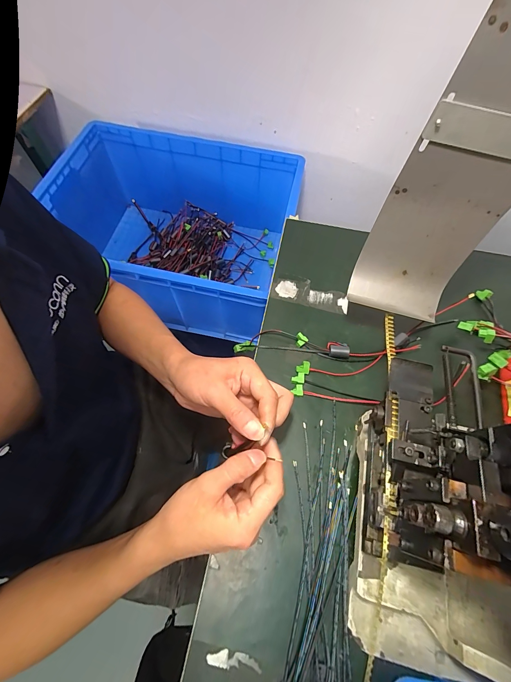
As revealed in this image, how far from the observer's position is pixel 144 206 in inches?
35.14

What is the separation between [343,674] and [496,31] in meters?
0.553

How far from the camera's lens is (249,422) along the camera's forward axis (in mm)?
286

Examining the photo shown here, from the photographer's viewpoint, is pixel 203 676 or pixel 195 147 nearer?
pixel 203 676

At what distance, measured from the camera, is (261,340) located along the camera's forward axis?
460 mm

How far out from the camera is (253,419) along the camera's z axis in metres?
0.288

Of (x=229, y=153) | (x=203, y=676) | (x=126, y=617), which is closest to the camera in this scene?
(x=203, y=676)

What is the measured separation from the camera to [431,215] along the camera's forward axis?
332 millimetres

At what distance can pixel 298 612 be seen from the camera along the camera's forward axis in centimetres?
30.9

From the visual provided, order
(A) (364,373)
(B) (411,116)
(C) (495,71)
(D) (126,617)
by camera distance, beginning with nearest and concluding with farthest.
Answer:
(C) (495,71)
(A) (364,373)
(B) (411,116)
(D) (126,617)

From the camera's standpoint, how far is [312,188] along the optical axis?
813 mm

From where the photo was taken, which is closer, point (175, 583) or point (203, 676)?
point (203, 676)

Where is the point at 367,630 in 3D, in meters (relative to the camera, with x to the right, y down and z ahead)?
(0.113, 0.291, 0.298)

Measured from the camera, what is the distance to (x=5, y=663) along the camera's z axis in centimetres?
26.9

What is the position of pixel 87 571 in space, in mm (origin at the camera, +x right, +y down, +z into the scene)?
(-159, 218, 280)

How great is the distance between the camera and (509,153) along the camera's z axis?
0.866 feet

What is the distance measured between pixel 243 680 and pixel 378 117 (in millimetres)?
901

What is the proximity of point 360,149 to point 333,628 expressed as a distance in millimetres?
846

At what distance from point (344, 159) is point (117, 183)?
61.7 centimetres

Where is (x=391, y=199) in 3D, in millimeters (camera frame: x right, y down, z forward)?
(152, -157, 330)

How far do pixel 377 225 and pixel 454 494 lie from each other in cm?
28.6

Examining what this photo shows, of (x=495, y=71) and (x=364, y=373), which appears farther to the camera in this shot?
(x=364, y=373)

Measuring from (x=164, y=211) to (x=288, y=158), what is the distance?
410 millimetres
